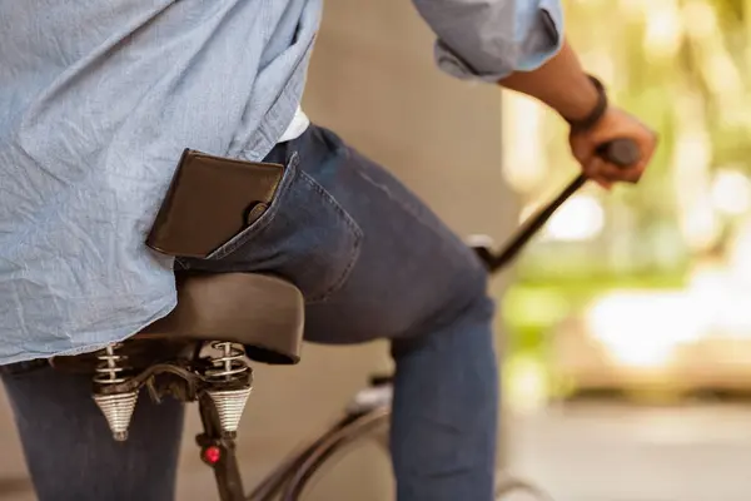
Query: Which sits in front relative to the camera, the bicycle handlebar at <537, 221> or the jeans back pocket at <294, 239>?
Result: The jeans back pocket
Query: I'm trying to figure out how much farther back the wristwatch at <595, 112> is than the leather wallet at <212, 203>. Any idea? Use meters. Roughly is fine.
Result: 0.4 m
Query: Estimate how far from the lens the black leather saddle at <219, 320> is. Use meters. Roughly is fine.
Result: 1.3 m
Query: Say which is more distant from the camera: the point at <204, 301> or the point at <441, 336>.
Result: The point at <441, 336>
Query: Depth reading at the point at <258, 315>? Use meters. Roughly is fine.
Result: 1.4 m
Query: Could you estimate how far the point at <432, 272> is from the camera? Use meters. Roughly is fine.
Result: 1.5 m
Query: If you stretched a string from the black leather saddle at <219, 320> straight to the jeans back pocket at <294, 239>, how long would it be? Use meters. Roughly is fine.
Result: 0.1 m
Query: Using depth, how far is the wristwatch at <595, 112> from the bicycle handlebar at <537, 221>? Use meters. Roughly is fine.
Result: 0.2 m
